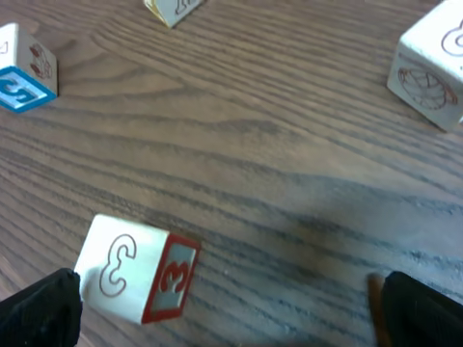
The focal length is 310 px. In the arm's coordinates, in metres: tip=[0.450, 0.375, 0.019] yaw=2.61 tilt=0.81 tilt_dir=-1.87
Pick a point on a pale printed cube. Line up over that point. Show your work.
Pale printed cube: pixel (137, 259)
Going straight down, the gripper lands at: (253, 286)
Offset right in the picture: about -0.032 m
Offset up in the picture: about 0.008 m
Picture right, in the arm's axes = (cos(yaw), sin(yaw)) = (cos(2.61), sin(2.61)) = (-0.862, 0.507)
Picture up, in the arm's axes = (-sin(yaw), cos(yaw)) = (-0.507, -0.862)
Move = offset right * picture right + offset up * picture up = -0.032 * (-0.862, 0.507) + 0.008 * (-0.507, -0.862) = (0.024, -0.023) m
Goal = tip + move = (0.450, 0.375) + (0.024, -0.023) = (0.474, 0.352) m
Length of the move = sqrt(0.024^2 + (-0.023)^2) = 0.033 m
Lined up before the move (within 0.02 m)? 0.033 >= 0.02, so no
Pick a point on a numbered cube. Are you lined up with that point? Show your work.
Numbered cube: pixel (13, 63)
Going straight down, the gripper lands at: (253, 286)
Offset right in the picture: about -0.116 m
Offset up in the picture: about 0.104 m
Picture right, in the arm's axes = (cos(yaw), sin(yaw)) = (cos(2.61), sin(2.61)) = (-0.862, 0.507)
Picture up, in the arm's axes = (-sin(yaw), cos(yaw)) = (-0.507, -0.862)
Move = offset right * picture right + offset up * picture up = -0.116 * (-0.862, 0.507) + 0.104 * (-0.507, -0.862) = (0.047, -0.148) m
Goal = tip + move = (0.450, 0.375) + (0.047, -0.148) = (0.497, 0.227) m
Length of the move = sqrt(0.047^2 + (-0.148)^2) = 0.155 m
Lined up (within 0.02 m)? 0.155 >= 0.02, so no
